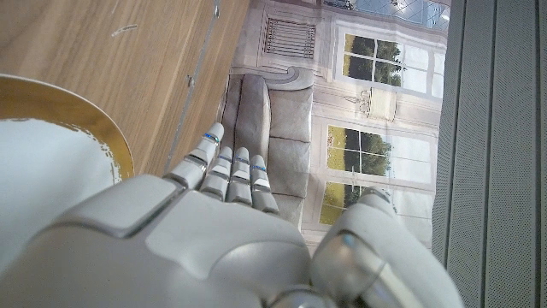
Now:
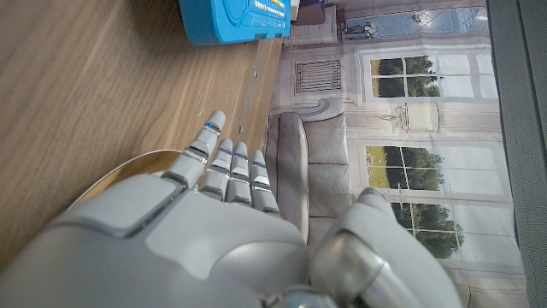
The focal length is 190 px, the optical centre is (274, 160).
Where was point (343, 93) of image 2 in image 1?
[314, 65]
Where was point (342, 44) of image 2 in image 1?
[320, 7]
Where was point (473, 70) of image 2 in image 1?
[430, 67]
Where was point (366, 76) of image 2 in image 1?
[339, 51]
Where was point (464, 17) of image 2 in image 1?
[432, 12]
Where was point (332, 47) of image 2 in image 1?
[309, 8]
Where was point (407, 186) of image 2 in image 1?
[359, 170]
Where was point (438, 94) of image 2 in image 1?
[399, 84]
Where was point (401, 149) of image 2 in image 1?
[360, 133]
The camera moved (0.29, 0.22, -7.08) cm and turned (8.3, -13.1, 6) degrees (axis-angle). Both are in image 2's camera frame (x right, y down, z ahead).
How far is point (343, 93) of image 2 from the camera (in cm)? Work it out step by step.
In image 1: (314, 65)
Lens distortion: small, but non-square pixels can throw off triangulation
Estimated depth ≈ 79.6 cm
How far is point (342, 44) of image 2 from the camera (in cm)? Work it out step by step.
In image 1: (320, 7)
Lens distortion: small, but non-square pixels can throw off triangulation
Estimated depth ≈ 85.5 cm
